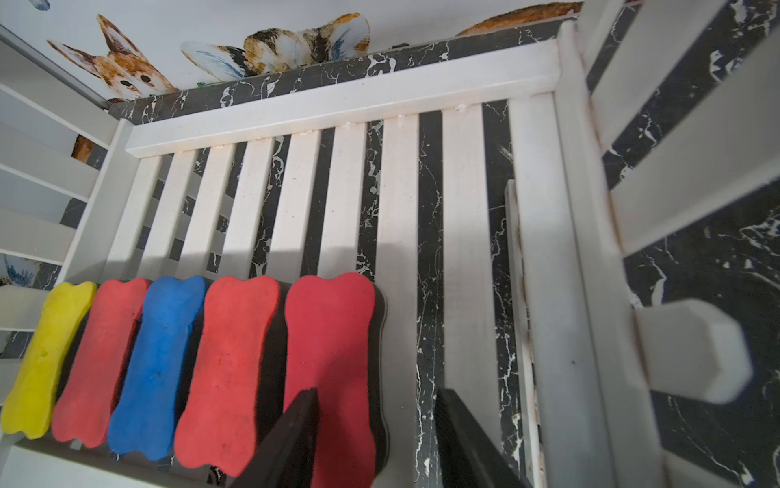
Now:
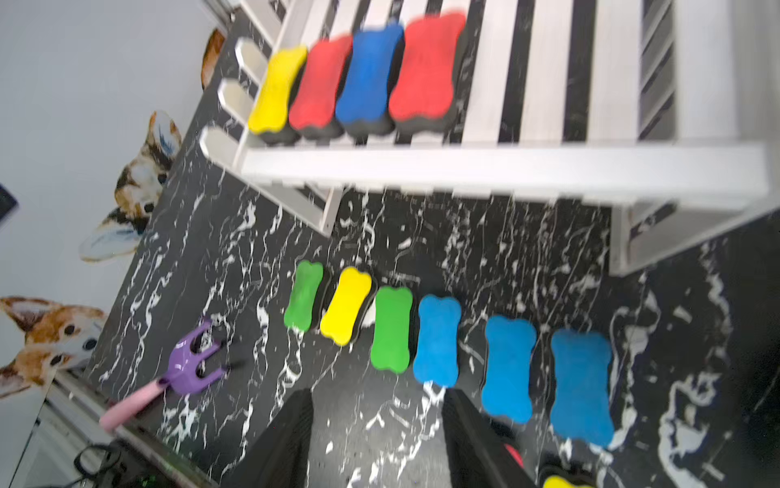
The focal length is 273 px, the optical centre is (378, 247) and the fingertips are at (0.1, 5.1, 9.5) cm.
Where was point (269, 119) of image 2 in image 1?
[28, 419]
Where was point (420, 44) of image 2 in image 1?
[222, 330]
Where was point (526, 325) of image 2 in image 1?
out of view
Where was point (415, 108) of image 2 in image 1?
[206, 458]
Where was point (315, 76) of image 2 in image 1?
[94, 349]
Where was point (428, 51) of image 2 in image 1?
[231, 349]
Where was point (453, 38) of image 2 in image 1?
[261, 331]
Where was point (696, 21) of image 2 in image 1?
[550, 325]
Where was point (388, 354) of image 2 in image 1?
out of view
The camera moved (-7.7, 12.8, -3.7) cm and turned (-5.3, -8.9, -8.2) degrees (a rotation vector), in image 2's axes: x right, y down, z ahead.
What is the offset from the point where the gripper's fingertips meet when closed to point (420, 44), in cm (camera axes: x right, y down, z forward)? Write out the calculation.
In image 1: (222, 330)
Lens distortion: small, but non-square pixels can throw off triangulation
Estimated depth ≈ 16.5 cm
Right of the camera ≈ 2.6 cm
Down from the camera ≈ -11.4 cm
From the fingertips = (right, down, depth) - fingertips = (2.6, -11.4, 16.5) - (0.1, 5.1, 9.5) = (2.5, -16.5, 7.0) cm
Between the fingers? no
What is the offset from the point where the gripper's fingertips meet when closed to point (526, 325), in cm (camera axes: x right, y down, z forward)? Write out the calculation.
In image 1: out of view, so can't triangulate
Estimated depth ≈ 22.2 cm
Right of the camera ≈ 12.1 cm
Down from the camera ≈ 6.0 cm
From the fingertips = (right, down, depth) - fingertips = (12.1, 6.0, 22.2) - (0.1, 5.1, 9.5) = (12.0, 0.9, 12.7) cm
Between the fingers? no
